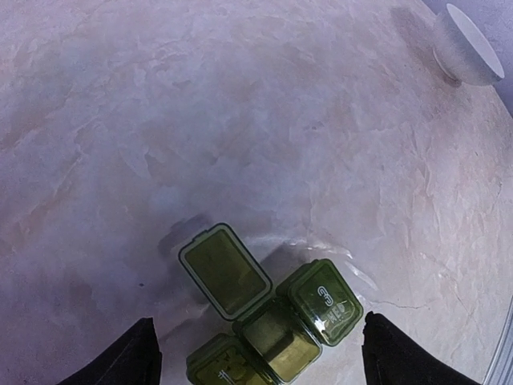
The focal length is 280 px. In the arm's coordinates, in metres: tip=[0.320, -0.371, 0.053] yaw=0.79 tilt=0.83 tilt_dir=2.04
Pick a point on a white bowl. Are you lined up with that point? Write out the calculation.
White bowl: at (463, 52)
Where the gripper would land if lowered vertically: (241, 323)
Gap right in the picture ≈ 0.248 m
Gap up in the picture ≈ 0.240 m
Picture right, in the arm's axes = (cos(yaw), sin(yaw)) = (cos(0.79), sin(0.79)) = (0.704, 0.710)
Picture up, in the arm's axes = (-sin(yaw), cos(yaw)) = (-0.710, 0.704)
Move = gap right × picture right + gap up × picture up = 0.248 × (0.704, 0.710) + 0.240 × (-0.710, 0.704) = (0.004, 0.345) m
Goal = tip + move = (0.320, -0.371) + (0.004, 0.345) = (0.324, -0.026) m
Length of the move = √(0.004² + 0.345²) = 0.345 m
Lined up (within 0.02 m)? 0.345 ≥ 0.02, so no
